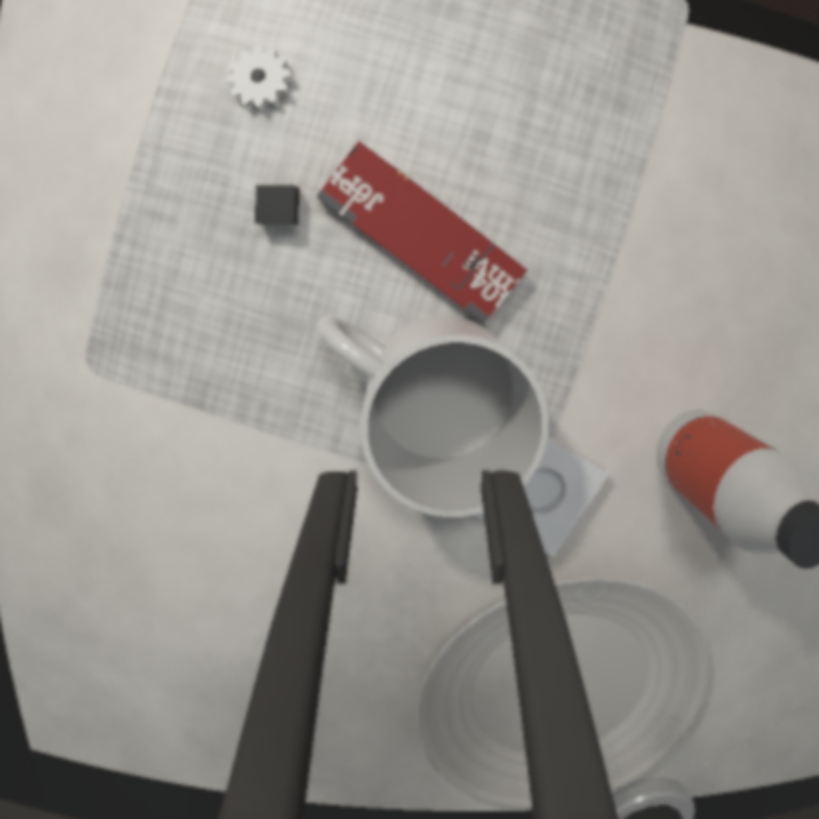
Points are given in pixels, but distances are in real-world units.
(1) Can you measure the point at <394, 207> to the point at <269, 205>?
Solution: 3 inches.
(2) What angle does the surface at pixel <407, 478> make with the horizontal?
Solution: 90°.
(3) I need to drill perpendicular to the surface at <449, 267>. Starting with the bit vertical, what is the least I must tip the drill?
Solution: 0°.
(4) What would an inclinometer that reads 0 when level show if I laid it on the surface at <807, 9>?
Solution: 88°.
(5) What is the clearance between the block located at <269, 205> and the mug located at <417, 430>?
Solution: 2 inches.
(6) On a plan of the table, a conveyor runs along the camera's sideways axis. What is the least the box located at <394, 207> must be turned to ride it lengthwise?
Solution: 37°.
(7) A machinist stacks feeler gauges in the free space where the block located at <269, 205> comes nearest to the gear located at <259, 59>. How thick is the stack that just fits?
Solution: 2 inches.
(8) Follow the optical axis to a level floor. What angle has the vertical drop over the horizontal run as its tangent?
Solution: 76°.
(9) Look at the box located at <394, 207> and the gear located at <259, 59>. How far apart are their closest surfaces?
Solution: 2 inches.
